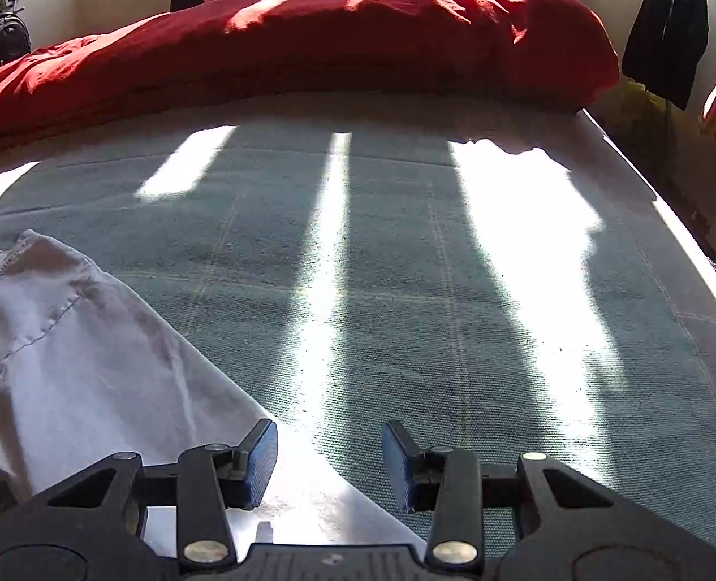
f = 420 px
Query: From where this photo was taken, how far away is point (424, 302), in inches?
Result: 10.2 in or so.
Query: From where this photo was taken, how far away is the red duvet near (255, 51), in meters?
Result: Close to 0.522 m.
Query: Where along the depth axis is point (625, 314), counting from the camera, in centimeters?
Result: I'd estimate 25.7 cm.
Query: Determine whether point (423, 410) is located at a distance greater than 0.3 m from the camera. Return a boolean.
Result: false
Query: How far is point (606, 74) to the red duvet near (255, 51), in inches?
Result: roughly 20.5 in
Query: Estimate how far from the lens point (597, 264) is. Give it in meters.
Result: Its depth is about 0.295 m.
